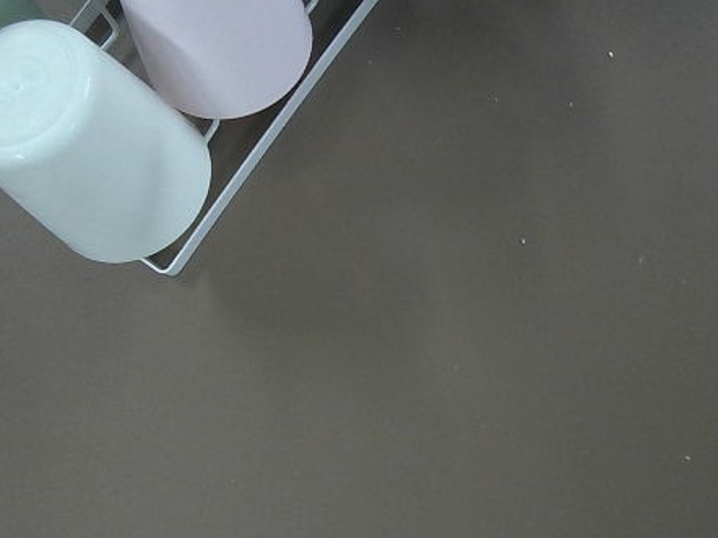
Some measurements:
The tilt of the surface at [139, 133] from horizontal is 73 deg.
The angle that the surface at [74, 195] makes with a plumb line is 20 deg.
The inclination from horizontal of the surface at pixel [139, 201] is 69 deg.
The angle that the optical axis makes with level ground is 81 deg.
